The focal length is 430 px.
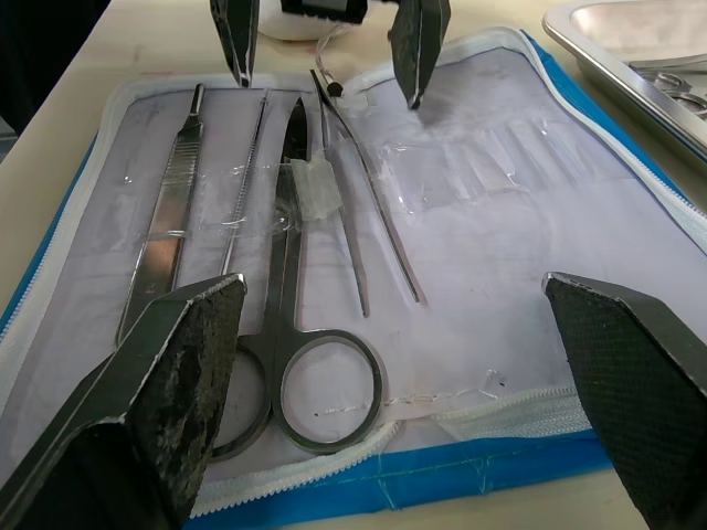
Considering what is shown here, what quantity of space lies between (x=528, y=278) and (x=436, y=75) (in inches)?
3.76

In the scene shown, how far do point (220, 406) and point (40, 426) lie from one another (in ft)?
0.126

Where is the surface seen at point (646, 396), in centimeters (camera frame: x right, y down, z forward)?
(4.4, 2.0, 6.5)

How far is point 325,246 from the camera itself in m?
0.116

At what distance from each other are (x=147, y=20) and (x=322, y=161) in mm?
171

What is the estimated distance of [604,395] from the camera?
77 mm

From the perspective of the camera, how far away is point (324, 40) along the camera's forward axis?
0.201m

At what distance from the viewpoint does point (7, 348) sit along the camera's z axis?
0.094 m

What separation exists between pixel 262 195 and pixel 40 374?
2.67 inches

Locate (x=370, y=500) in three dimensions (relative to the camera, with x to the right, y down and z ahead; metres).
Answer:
(0.003, 0.044, 0.078)

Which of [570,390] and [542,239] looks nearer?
[570,390]

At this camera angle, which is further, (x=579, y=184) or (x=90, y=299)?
(x=579, y=184)

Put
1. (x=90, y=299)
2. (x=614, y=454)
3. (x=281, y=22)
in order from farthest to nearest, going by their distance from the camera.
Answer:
1. (x=281, y=22)
2. (x=90, y=299)
3. (x=614, y=454)

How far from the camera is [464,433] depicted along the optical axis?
84 mm

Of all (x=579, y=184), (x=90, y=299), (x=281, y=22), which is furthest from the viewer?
(x=281, y=22)

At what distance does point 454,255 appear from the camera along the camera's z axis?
4.35 inches

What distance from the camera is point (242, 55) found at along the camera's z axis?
132 millimetres

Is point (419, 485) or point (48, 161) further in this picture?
point (48, 161)

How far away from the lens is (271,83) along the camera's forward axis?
0.166 metres

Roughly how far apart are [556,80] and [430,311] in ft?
0.376

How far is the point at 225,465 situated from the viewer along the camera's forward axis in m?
0.082

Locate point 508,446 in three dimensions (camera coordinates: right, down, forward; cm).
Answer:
(2.9, 3.5, 8.2)
